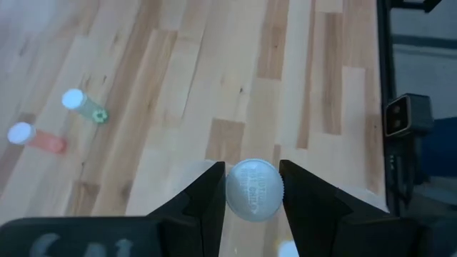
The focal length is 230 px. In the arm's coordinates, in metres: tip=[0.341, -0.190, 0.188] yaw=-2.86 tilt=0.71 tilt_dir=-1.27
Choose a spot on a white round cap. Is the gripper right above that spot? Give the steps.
White round cap: at (254, 189)
Going straight down, the gripper lands at: (251, 171)
Error right in the image ~ -0.001 m
Error up in the image ~ -0.009 m
Image right, in the arm's axes = (cos(yaw), sin(yaw)) = (cos(-2.86), sin(-2.86)) = (-0.961, -0.278)
Image up, in the arm's axes = (-sin(yaw), cos(yaw)) = (0.278, -0.961)
Move = error right * image right + error up * image up = -0.001 * (-0.961, -0.278) + (-0.009) * (0.278, -0.961) = (-0.002, 0.009) m
Goal = tip + move = (0.341, -0.190) + (-0.002, 0.009) = (0.339, -0.181) m
Distance to move = sqrt((-0.002)**2 + 0.009**2) = 0.009 m
Lined up (within 0.02 m)? 0.009 < 0.02, so yes
